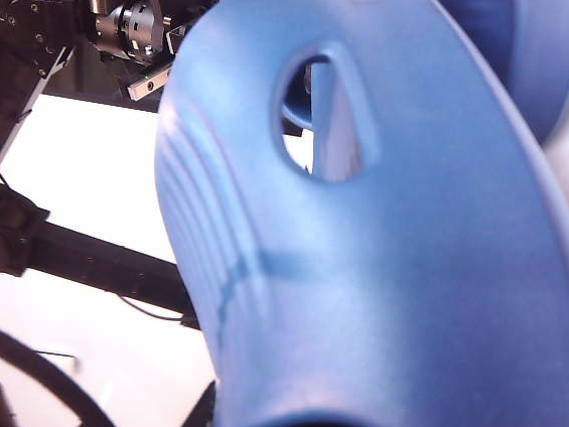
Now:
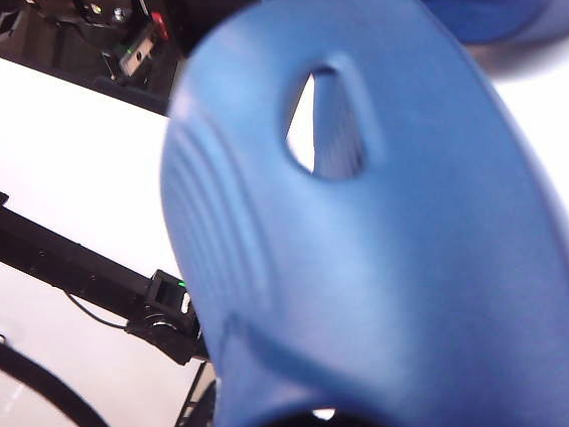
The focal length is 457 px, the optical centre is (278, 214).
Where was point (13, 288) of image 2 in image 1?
[75, 309]
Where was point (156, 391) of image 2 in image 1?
hidden
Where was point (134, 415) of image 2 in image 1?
hidden
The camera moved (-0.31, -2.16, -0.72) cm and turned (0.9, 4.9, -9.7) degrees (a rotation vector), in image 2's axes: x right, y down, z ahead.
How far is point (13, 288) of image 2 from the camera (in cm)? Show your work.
Same point in image 1: (75, 309)
Lens distortion: small
Corrected for the turn = (75, 309) rotated by (-0.9, -4.9, 9.7) degrees = (11, 280)
Shift in y = 280 - 288 = -8 px, too small to triangulate
Depth: about 124.4 cm
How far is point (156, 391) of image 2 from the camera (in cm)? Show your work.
Same point in image 1: hidden, so can't triangulate
Depth: about 134.5 cm
